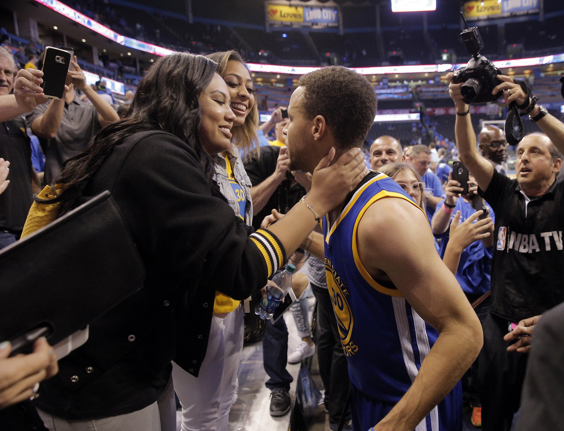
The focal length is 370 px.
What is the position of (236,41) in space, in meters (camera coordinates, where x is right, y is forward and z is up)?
(-3.71, 30.39, 14.35)

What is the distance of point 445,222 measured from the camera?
294 centimetres

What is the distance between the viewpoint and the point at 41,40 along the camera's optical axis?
20484 mm

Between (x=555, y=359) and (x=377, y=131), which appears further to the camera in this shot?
(x=377, y=131)

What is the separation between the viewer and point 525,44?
97.8ft

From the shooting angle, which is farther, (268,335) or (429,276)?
(268,335)

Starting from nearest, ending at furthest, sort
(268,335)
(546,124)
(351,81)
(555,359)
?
(555,359) → (351,81) → (546,124) → (268,335)

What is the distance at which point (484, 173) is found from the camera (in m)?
2.45

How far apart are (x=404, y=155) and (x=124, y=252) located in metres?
5.13

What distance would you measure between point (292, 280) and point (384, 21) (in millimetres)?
34974

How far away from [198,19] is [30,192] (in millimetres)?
30482

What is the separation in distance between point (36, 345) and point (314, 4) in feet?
117

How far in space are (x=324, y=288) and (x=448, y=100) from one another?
3334 cm

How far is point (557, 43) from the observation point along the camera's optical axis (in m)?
28.5

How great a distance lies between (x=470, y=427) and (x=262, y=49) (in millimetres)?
33303

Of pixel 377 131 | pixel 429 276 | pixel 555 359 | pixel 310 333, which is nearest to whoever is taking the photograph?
pixel 555 359

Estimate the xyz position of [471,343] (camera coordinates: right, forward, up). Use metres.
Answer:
(0.54, 1.04, -0.36)

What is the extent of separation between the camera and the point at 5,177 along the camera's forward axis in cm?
171

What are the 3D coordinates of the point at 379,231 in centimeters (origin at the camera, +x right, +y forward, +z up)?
(30, 112, -5)

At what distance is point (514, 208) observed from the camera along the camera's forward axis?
2.32 meters

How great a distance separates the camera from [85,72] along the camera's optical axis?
1864 cm

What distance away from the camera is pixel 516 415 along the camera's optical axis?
9.23ft

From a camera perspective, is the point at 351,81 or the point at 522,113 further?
the point at 522,113
